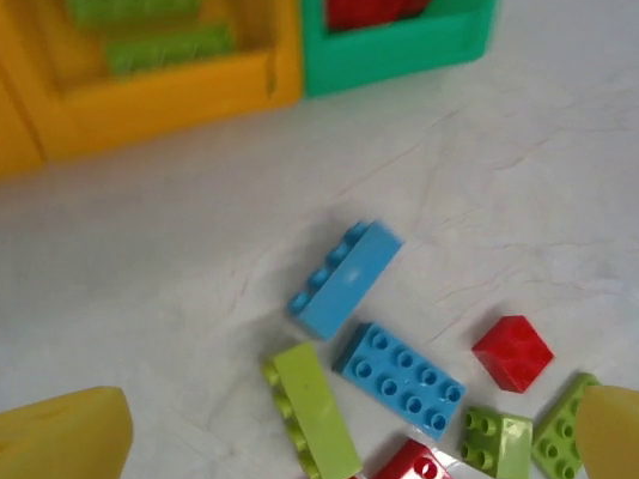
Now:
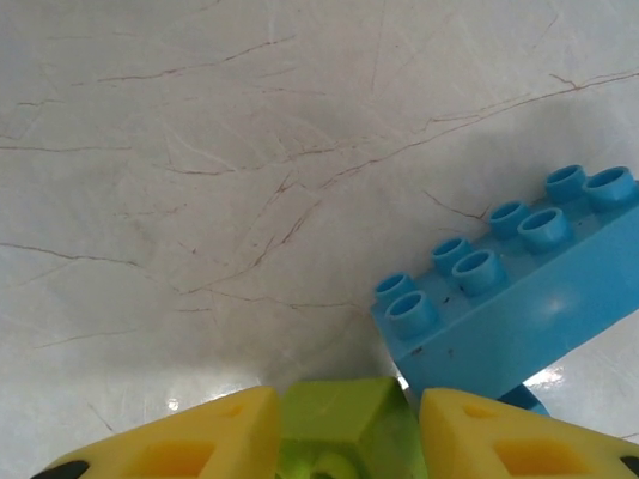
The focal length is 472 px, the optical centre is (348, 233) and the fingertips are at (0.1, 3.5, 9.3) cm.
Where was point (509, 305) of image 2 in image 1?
[334, 282]
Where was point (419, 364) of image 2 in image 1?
[311, 312]
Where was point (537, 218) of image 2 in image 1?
[338, 246]
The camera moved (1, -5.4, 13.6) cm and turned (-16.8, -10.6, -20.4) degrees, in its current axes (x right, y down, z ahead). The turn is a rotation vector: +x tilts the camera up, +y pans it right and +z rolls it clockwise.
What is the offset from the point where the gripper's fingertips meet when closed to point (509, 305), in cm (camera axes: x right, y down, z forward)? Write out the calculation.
In image 1: (334, 282)
Lens distortion: small
Corrected for the turn = (334, 282) rotated by (16.8, 10.6, 20.4) degrees = (429, 152)
Disparity in y = 152 − 305 = -153 px
Pixels from centre = 152 − 233 = -81 px
Depth = (focal length × move down − pixels from centre × move ahead) ÷ disparity = (472 × (-5.4) − (-81) × 13.6) ÷ (-153) = (-2548.8 − (-1101.6)) ÷ (-153) = -1447.2 ÷ (-153) = 9.5 cm
Right of the camera = (x − centre x) × depth ÷ focal length = (509 − 348) × 9.5 ÷ 472 = 3.2 cm
Down from the camera = (y − centre y) × depth ÷ focal length = (305 − 233) × 9.5 ÷ 472 = 1.4 cm
Offset = (right, down, depth) − fingertips = (3.2, 1.4, 9.5) − (0.1, 3.5, 9.3) = (3.1, -2.1, 0.2) cm
Between the fingers? maybe
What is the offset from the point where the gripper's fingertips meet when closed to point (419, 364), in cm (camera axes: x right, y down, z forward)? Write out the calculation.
In image 1: (311, 312)
Lens distortion: small
Corrected for the turn = (311, 312) rotated by (16.8, 10.6, 20.4) degrees = (397, 173)
Disparity in y = 173 − 364 = -191 px
Pixels from centre = 173 − 233 = -60 px
Depth = (focal length × move down − pixels from centre × move ahead) ÷ disparity = (472 × (-5.4) − (-60) × 13.6) ÷ (-191) = (-2548.8 − (-816)) ÷ (-191) = -1732.8 ÷ (-191) = 9.1 cm
Right of the camera = (x − centre x) × depth ÷ focal length = (419 − 348) × 9.1 ÷ 472 = 1.4 cm
Down from the camera = (y − centre y) × depth ÷ focal length = (364 − 233) × 9.1 ÷ 472 = 2.5 cm
Offset = (right, down, depth) − fingertips = (1.4, 2.5, 9.1) − (0.1, 3.5, 9.3) = (1.3, -1.0, -0.2) cm
Between the fingers? yes
